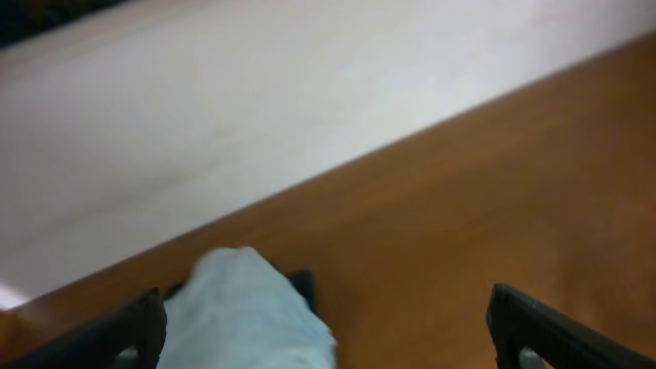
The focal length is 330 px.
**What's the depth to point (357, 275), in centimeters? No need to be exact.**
50 centimeters

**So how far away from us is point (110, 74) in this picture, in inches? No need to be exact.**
19 inches

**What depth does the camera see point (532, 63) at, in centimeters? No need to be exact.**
70 centimeters

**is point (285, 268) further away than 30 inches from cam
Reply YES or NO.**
NO

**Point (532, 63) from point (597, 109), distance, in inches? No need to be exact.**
6 inches

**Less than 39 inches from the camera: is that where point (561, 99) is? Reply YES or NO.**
YES

